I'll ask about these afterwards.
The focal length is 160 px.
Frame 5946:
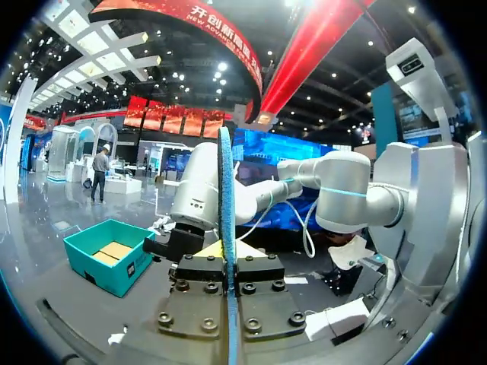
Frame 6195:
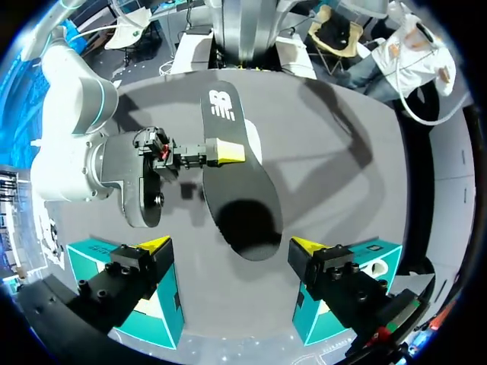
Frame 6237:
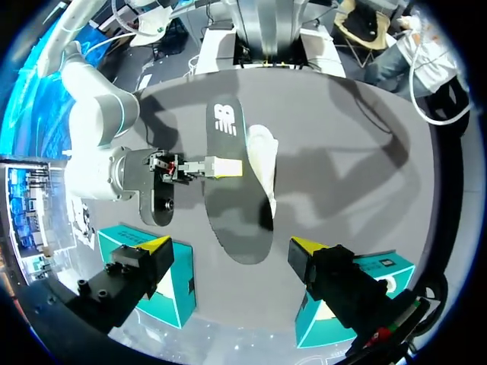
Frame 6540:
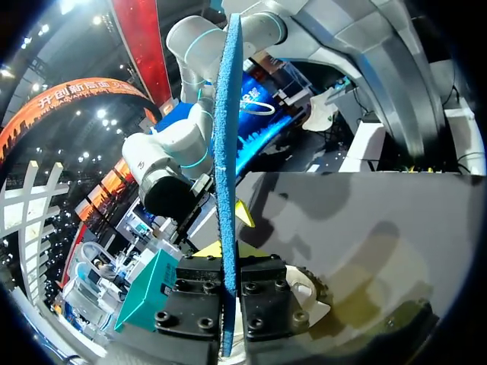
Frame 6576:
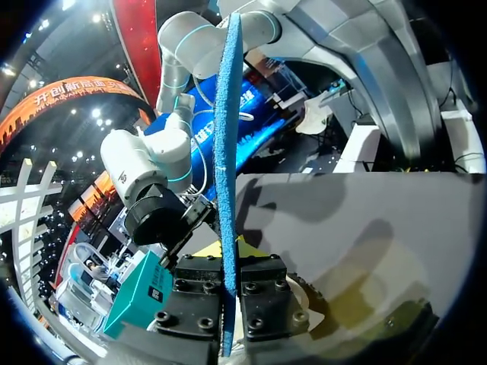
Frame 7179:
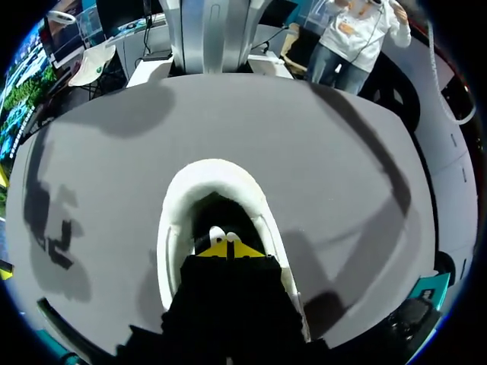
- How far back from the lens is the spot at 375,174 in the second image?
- 0.45 meters
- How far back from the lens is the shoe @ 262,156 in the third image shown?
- 0.37 meters
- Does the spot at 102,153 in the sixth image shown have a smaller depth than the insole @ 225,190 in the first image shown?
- nope
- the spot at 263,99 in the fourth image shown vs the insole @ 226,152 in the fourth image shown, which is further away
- the spot at 263,99 in the fourth image shown
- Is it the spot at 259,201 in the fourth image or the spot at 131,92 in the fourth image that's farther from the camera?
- the spot at 131,92 in the fourth image
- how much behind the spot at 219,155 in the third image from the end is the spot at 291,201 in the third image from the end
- 0.39 meters
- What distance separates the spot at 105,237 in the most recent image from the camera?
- 0.14 meters
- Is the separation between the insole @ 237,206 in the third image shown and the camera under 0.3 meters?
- yep
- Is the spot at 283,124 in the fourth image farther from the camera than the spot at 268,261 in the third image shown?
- yep
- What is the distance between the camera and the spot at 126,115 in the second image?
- 0.44 meters
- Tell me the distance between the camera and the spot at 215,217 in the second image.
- 0.18 meters
